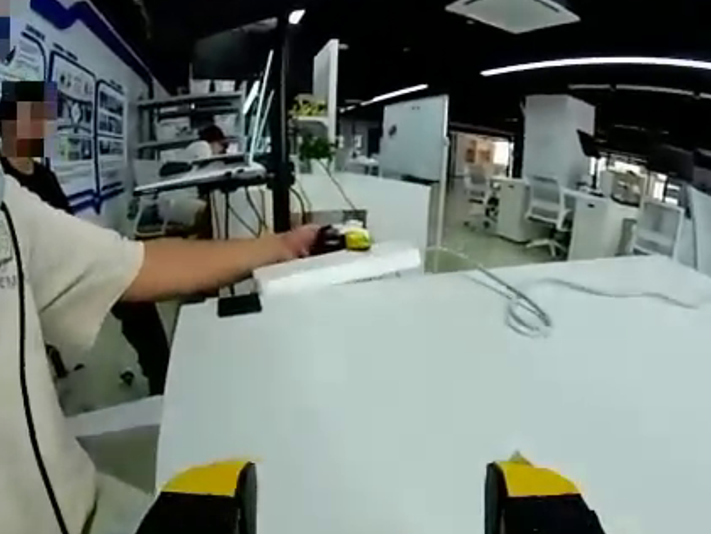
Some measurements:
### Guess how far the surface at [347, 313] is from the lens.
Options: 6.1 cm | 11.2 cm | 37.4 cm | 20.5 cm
37.4 cm

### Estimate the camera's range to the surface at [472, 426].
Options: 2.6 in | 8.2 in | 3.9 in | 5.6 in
8.2 in

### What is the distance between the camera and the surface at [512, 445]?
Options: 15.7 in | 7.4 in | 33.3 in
7.4 in

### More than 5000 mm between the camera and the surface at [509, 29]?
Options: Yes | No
No

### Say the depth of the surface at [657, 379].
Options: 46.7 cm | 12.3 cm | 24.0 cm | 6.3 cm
24.0 cm

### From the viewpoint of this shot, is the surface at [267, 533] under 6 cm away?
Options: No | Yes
No

